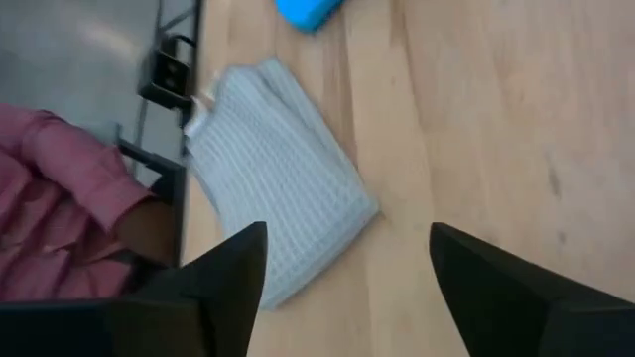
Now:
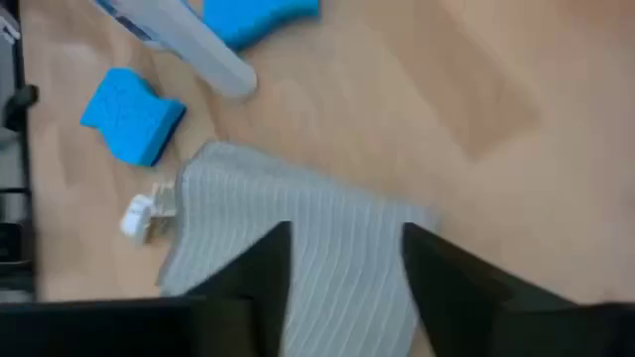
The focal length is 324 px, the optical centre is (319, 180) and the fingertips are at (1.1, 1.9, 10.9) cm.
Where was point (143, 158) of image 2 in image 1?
[308, 18]
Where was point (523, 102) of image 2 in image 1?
out of view
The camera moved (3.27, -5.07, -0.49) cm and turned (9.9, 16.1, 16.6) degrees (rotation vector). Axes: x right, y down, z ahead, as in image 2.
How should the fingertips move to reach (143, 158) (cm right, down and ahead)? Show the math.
Match in image 1: (308, 18)
Lens distortion: small
With the camera's turn undone = (308, 18) rotated by (-9.9, -16.1, -16.6) degrees = (179, 97)
Disparity in y = 97 − 158 = -61 px
Pixels from centre = 97 − 180 = -83 px
Depth = (focal length × move down − pixels from centre × move ahead) ÷ disparity = (324 × (-5.07) − (-83) × (-0.49)) ÷ (-61) = (-1642.68 − 40.67) ÷ (-61) = -1683.35 ÷ (-61) = 27.6 cm
Right of the camera = (x − centre x) × depth ÷ focal length = (143 − 319) × 27.6 ÷ 324 = -15.0 cm
Down from the camera = (y − centre y) × depth ÷ focal length = (158 − 180) × 27.6 ÷ 324 = -1.9 cm
Offset = (right, down, depth) − fingertips = (-15.0, -1.9, 27.6) − (1.1, 1.9, 10.9) = (-16.1, -3.8, 16.7) cm
Between the fingers? no
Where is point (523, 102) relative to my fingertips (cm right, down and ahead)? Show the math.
Match in image 1: out of view, so can't triangulate
Depth by eye ≈ 19.0 cm
Right of the camera = (x − centre x) × depth ÷ focal length = (523 − 319) × 19.0 ÷ 324 = 12.0 cm
Down from the camera = (y − centre y) × depth ÷ focal length = (102 − 180) × 19.0 ÷ 324 = -4.6 cm
Offset = (right, down, depth) − fingertips = (12.0, -4.6, 19.0) − (1.1, 1.9, 10.9) = (10.9, -6.5, 8.1) cm
Between the fingers? no
